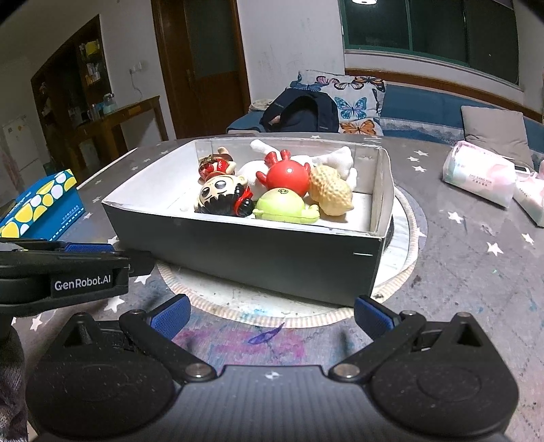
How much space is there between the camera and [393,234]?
252 millimetres

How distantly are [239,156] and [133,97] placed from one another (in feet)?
8.68

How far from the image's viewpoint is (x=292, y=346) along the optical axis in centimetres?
16.7

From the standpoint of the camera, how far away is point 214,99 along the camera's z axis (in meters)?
2.17

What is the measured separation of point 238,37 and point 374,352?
7.317 feet

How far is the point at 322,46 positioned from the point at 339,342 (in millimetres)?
2035

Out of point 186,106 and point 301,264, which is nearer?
point 301,264

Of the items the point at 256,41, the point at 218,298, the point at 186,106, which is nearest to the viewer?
the point at 218,298

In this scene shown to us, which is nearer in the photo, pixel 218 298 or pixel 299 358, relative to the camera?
pixel 299 358

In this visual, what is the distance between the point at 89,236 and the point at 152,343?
35.4 cm

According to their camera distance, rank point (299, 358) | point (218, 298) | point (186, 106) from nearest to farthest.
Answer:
point (299, 358)
point (218, 298)
point (186, 106)

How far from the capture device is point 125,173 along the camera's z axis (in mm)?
514

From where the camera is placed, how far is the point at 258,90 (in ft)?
6.03

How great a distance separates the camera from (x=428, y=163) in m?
0.39

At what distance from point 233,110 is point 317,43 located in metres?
1.03

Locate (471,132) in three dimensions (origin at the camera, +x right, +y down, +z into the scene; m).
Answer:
(1.421, -0.737, 1.260)

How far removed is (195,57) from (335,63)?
134.6 cm

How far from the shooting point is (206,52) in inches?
73.90

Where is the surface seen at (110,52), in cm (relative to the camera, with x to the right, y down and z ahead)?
(-177.5, -202.4, 179.1)

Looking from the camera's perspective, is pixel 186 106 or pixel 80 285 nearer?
pixel 80 285

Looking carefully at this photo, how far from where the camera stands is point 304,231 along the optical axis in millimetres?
156

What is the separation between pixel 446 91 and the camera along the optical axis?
146.5cm

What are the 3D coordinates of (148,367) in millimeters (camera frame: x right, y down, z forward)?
(-31, 33, 52)
